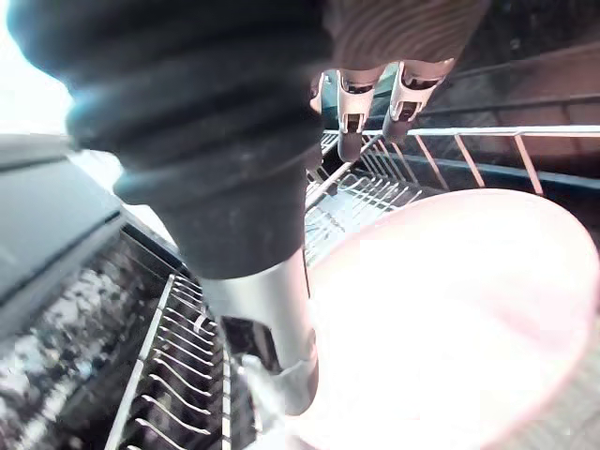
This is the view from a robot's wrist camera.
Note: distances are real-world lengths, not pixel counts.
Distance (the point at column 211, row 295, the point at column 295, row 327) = 2.2 centimeters
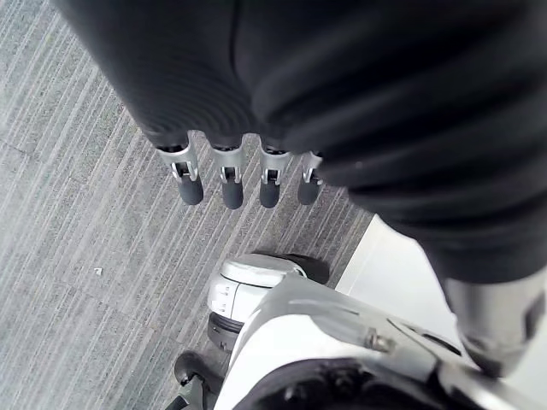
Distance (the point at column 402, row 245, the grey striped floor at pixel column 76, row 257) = 66.0 centimeters
